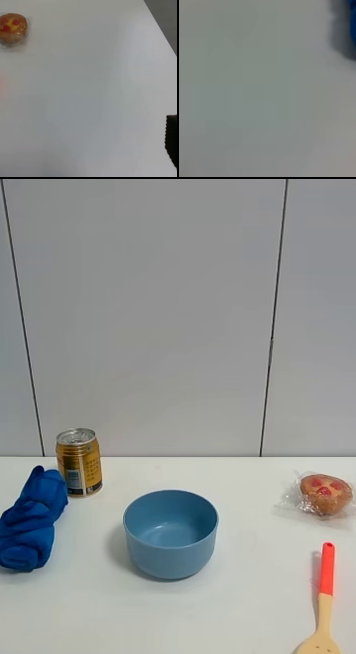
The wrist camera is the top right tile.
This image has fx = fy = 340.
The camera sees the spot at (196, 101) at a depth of 405 millimeters.
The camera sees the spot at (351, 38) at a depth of 477 millimeters.
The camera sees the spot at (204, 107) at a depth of 401 millimeters.
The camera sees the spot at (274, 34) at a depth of 475 millimeters.
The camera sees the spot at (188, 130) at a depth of 382 millimeters.
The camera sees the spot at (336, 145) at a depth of 383 millimeters.
